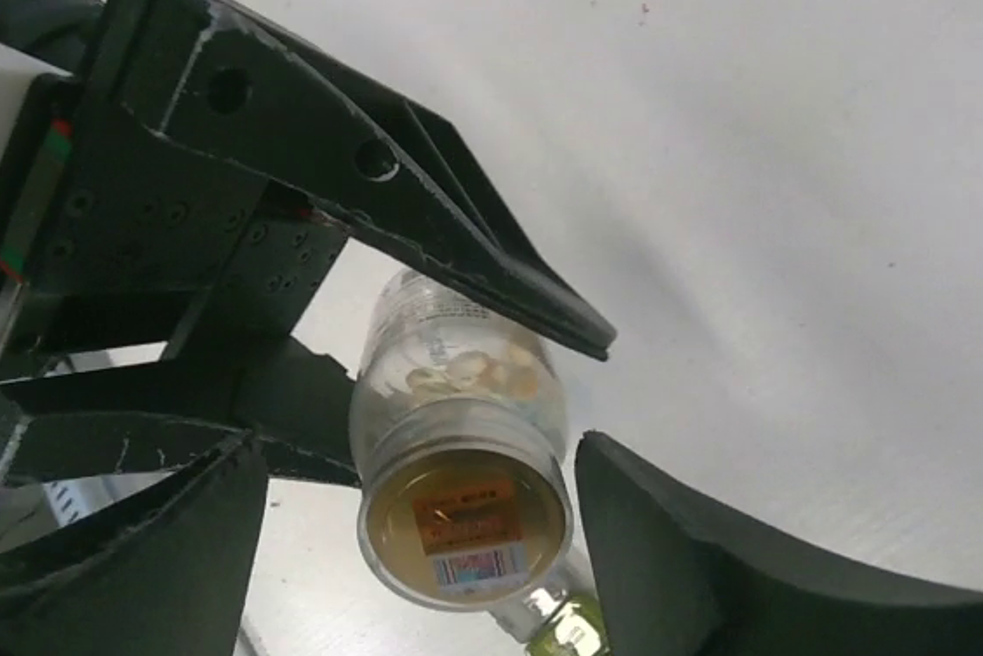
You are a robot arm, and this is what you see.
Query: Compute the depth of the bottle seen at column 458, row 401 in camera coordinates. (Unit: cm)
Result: 13.3
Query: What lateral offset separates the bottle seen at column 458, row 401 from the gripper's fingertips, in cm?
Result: right: 0.7
